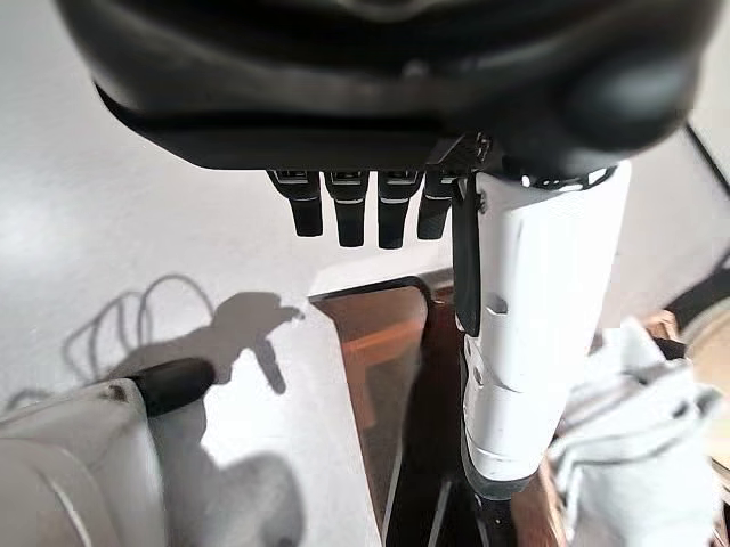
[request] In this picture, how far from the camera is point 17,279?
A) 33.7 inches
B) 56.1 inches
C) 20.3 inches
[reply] C
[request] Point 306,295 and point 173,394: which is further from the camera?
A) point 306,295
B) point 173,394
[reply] A
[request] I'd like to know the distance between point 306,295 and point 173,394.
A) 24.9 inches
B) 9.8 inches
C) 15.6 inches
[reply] B
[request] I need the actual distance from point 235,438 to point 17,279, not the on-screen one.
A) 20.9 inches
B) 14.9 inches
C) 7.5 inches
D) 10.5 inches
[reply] B
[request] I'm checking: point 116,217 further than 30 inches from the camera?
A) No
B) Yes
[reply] A
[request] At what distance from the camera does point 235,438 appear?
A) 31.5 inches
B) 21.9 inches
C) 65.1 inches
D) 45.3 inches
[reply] B
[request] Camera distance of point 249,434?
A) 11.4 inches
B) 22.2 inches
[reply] B
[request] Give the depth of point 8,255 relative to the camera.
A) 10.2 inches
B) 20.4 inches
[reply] B
